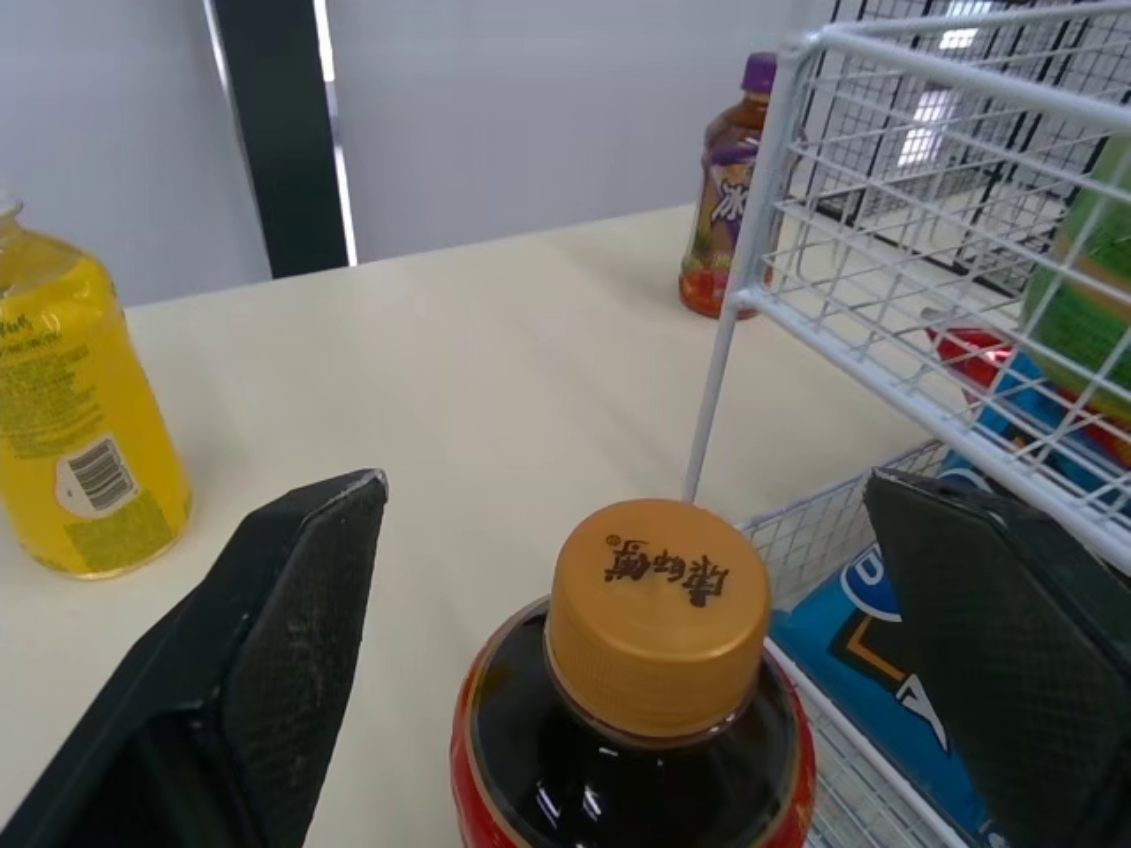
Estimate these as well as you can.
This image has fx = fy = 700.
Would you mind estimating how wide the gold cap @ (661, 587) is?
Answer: 2.8 cm or so.
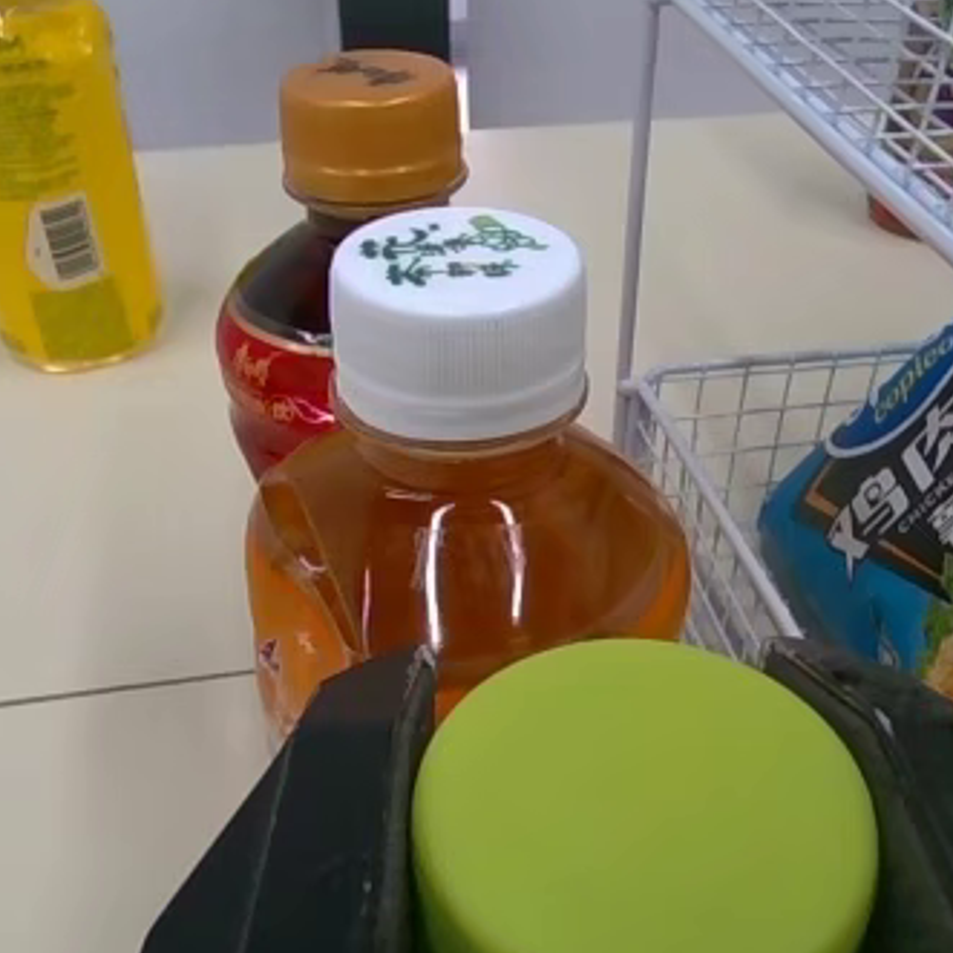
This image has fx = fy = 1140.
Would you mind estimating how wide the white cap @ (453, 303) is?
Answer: 2.9 cm or so.
